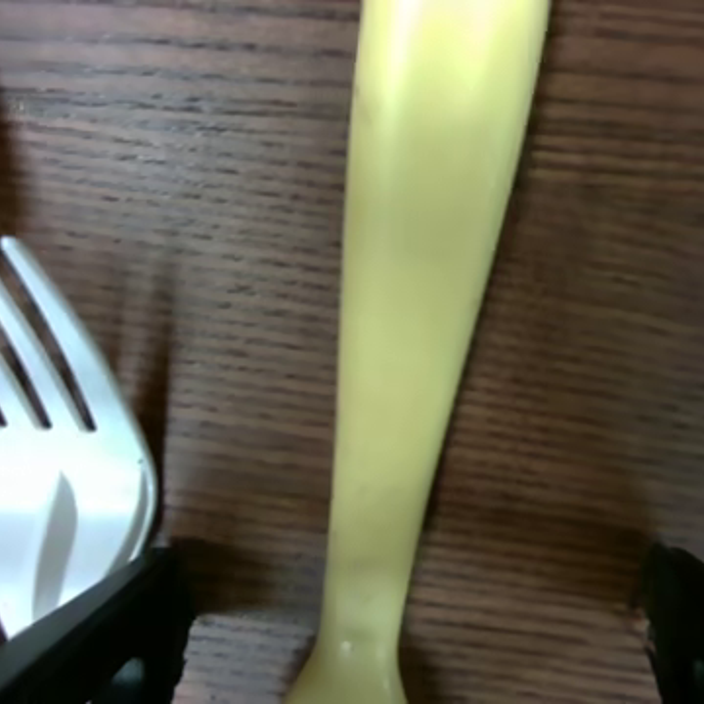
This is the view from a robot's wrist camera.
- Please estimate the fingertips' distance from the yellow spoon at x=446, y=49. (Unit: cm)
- 7 centimetres.
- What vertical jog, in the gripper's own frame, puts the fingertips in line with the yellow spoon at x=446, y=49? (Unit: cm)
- Up: 7 centimetres.
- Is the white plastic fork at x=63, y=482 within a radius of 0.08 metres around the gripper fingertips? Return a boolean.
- True
